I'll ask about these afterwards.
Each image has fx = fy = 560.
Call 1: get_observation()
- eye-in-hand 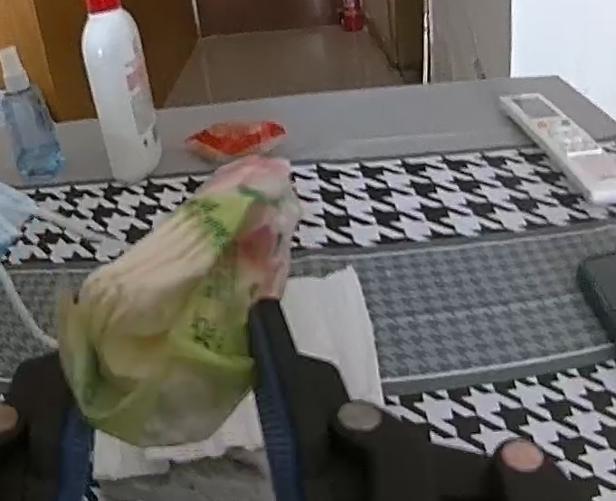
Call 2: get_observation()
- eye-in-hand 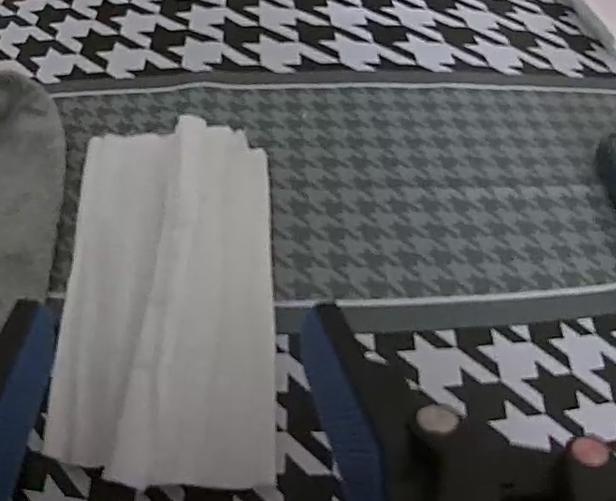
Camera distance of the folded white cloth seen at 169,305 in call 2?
~15.0 centimeters
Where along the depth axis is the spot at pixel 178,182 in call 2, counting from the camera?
~17.4 centimeters
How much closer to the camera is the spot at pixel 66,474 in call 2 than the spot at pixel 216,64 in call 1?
302.8 centimeters
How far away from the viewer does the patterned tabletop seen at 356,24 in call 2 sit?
~25.9 centimeters
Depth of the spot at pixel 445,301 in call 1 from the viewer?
~32.0 centimeters
